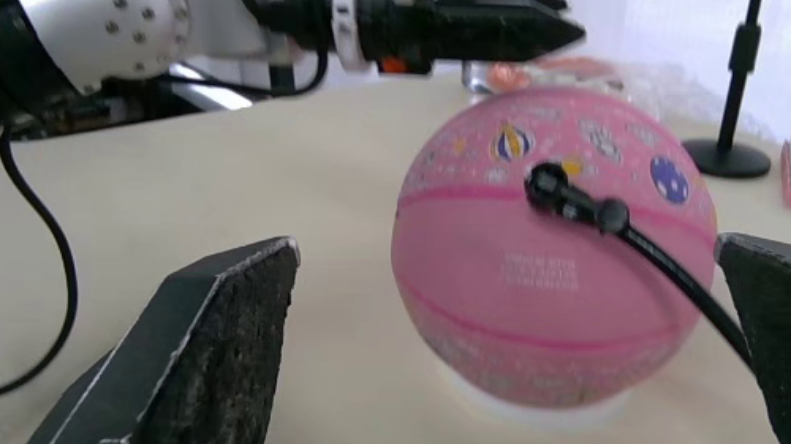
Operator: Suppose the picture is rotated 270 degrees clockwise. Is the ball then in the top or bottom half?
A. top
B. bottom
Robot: A
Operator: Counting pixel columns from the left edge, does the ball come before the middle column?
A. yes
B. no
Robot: B
